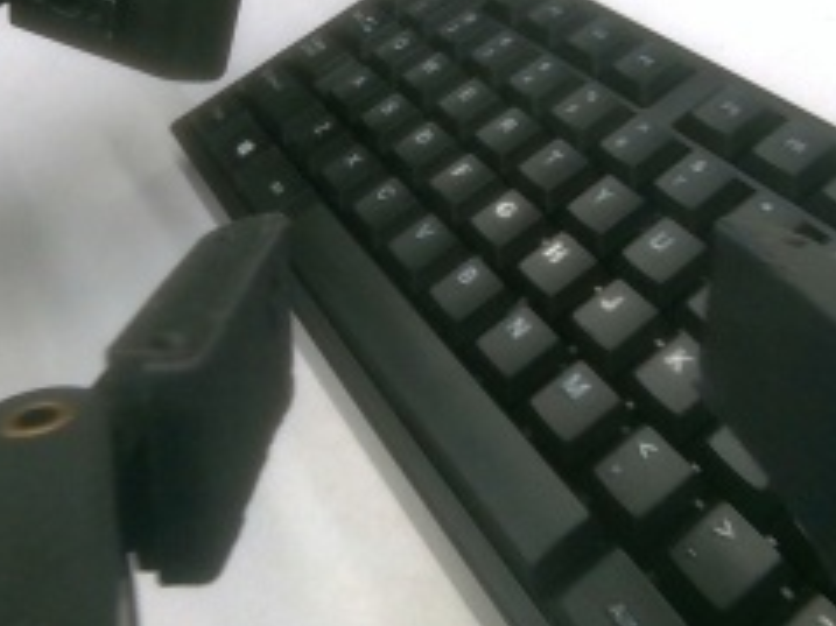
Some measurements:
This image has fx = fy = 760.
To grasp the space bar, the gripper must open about 0.6 in.
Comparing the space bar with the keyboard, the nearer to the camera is the space bar.
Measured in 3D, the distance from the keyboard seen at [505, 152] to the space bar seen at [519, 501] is 3.6 in.
